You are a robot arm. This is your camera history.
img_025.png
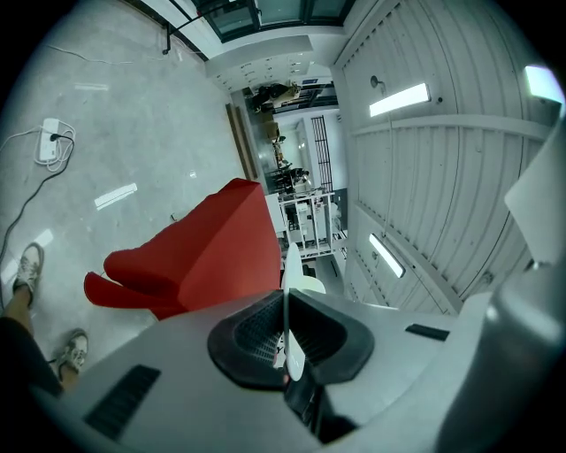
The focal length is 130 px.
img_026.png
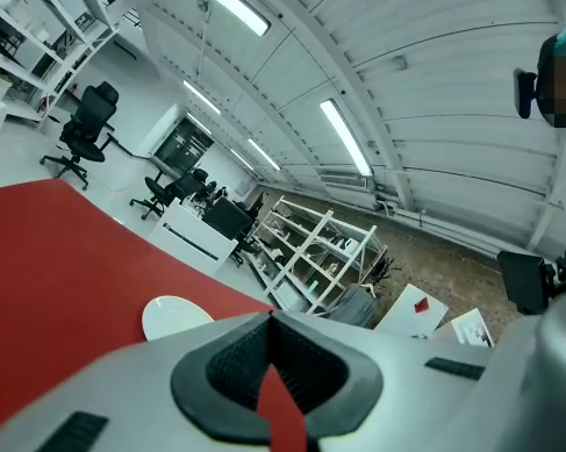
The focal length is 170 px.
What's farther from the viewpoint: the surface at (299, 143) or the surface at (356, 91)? That's the surface at (299, 143).
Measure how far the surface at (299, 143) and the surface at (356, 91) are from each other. My estimate is 1976 mm.
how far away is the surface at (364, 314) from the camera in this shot Depth: 2076 mm.
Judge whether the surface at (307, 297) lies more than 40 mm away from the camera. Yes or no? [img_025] Yes
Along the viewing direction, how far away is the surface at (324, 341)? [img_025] Close to 66 mm.
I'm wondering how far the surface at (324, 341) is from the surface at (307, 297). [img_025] Somewhere around 31 mm.
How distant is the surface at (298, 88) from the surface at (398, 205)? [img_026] Around 2562 mm, point to point.
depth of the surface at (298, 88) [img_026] I'd estimate 2357 mm.
